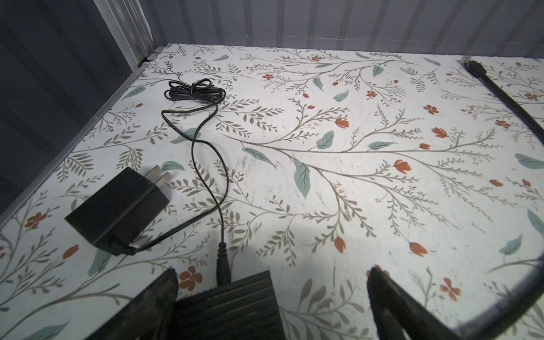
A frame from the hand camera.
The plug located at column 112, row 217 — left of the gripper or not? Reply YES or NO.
YES
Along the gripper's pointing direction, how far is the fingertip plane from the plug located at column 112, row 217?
4.1 centimeters
